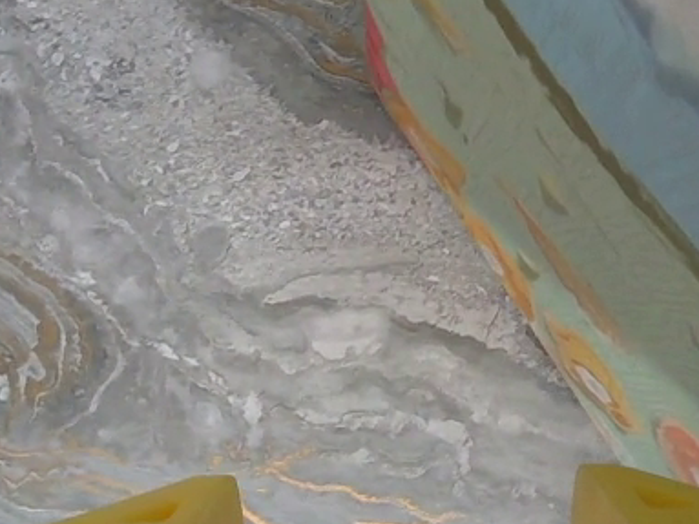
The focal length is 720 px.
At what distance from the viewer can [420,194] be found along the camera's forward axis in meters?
0.219

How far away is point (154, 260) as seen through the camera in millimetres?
224

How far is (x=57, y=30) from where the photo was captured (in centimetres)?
22.6

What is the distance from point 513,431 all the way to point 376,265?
0.217ft

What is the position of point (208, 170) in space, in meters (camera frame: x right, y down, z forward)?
(-0.043, -0.028, 0.223)

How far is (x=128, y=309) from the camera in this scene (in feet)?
0.738

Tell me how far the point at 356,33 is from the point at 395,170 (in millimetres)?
45

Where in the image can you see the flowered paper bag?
[670,161]

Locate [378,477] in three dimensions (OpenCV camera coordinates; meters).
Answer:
(0.009, 0.066, 0.221)

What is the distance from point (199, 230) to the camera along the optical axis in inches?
8.80

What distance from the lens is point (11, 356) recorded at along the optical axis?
0.227 metres

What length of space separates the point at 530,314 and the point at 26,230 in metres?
0.156

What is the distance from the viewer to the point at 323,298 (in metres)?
0.221

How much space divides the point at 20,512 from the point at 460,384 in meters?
0.141

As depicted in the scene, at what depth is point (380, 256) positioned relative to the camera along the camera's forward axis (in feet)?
0.723
